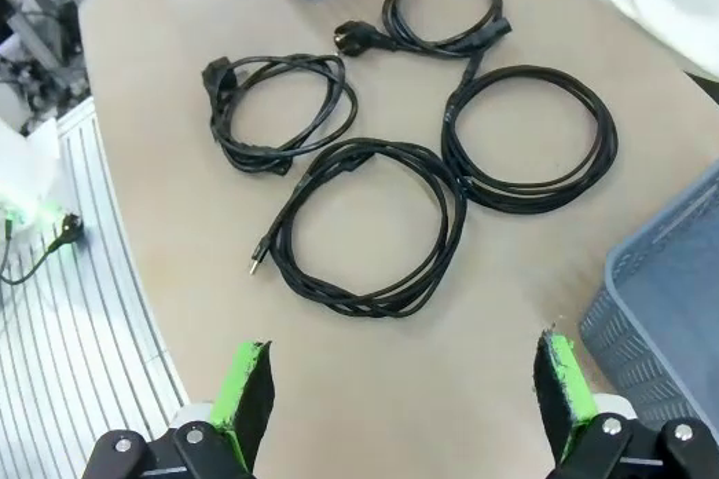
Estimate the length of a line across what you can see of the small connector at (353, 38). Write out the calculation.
Actual size ≈ 6.0 cm
Edges: (334, 38), (389, 38)
Apparent size = 389 − 334 = 55 px
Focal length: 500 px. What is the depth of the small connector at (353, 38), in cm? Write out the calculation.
Distance from the camera = focal length × actual size ÷ apparent size = 500 × 6.0 ÷ 55 = 54.5 cm
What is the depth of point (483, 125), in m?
0.474
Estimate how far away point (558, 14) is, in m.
0.534
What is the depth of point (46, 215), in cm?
65.2
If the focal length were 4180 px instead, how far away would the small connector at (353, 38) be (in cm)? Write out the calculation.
Distance from the camera = focal length × actual size ÷ apparent size = 4180 × 6.0 ÷ 55 = 456.0 cm
